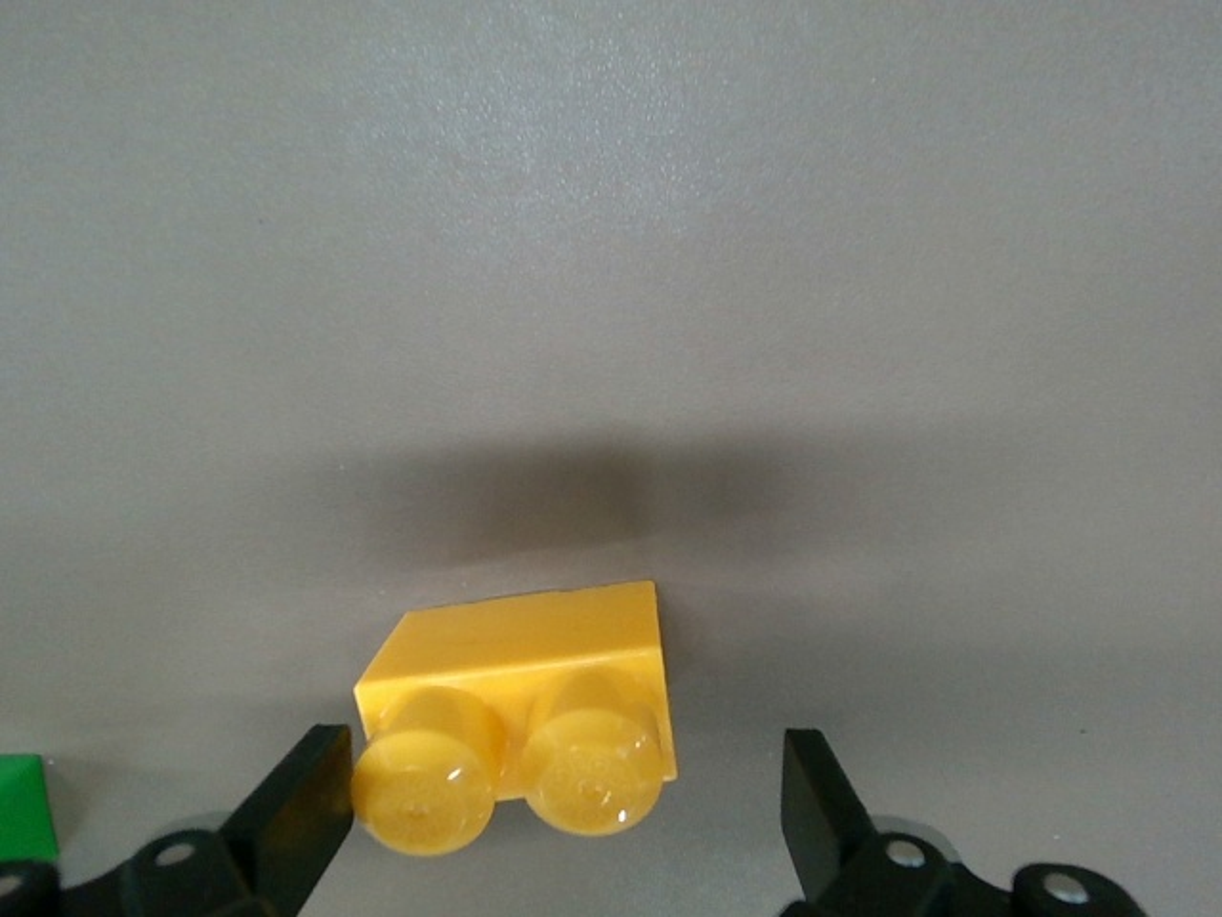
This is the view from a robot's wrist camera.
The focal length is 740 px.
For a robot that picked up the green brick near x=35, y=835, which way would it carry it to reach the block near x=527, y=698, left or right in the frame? Right
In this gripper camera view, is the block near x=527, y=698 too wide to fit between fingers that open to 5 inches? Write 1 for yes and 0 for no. 0
